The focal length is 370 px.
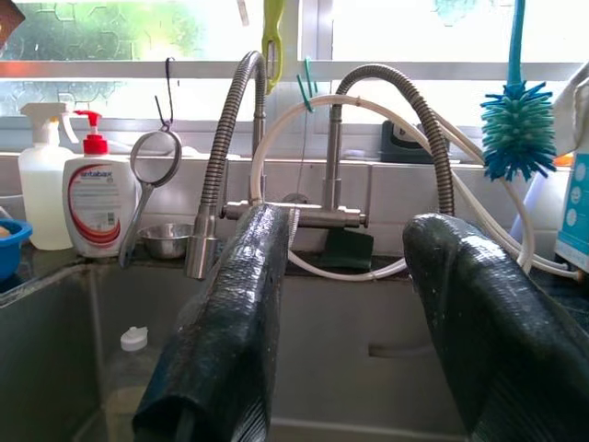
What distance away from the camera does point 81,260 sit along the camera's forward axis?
0.479m

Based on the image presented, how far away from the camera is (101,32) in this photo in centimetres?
59.5

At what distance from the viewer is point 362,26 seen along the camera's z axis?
0.548 m

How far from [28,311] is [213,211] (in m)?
0.262

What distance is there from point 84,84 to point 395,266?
0.550 m

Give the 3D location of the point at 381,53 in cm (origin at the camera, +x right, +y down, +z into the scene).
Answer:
(12.9, -24.4, 55.6)

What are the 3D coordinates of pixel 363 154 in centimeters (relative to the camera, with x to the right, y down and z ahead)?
(10.0, -9.1, 55.3)

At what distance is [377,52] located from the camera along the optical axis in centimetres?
55.6

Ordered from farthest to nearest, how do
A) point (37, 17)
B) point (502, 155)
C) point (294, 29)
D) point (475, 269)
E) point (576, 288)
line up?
point (37, 17) > point (294, 29) > point (576, 288) > point (502, 155) > point (475, 269)

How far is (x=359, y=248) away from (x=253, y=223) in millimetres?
418

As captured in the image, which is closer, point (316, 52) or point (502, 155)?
point (502, 155)

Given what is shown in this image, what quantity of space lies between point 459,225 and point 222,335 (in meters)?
0.058

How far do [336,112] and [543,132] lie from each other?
0.211 m

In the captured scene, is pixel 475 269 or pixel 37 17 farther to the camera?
pixel 37 17

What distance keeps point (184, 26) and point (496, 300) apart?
2.101ft

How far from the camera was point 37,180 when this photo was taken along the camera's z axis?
1.596ft

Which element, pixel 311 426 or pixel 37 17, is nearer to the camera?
pixel 311 426

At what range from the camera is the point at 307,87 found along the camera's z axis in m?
0.468

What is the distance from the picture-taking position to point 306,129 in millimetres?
483

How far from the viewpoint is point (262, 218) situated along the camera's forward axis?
8.6 cm

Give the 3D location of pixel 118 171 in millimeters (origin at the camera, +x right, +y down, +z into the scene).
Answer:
(-230, -55, 470)

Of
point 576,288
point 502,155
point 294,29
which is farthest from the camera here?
point 294,29

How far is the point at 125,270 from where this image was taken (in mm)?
479
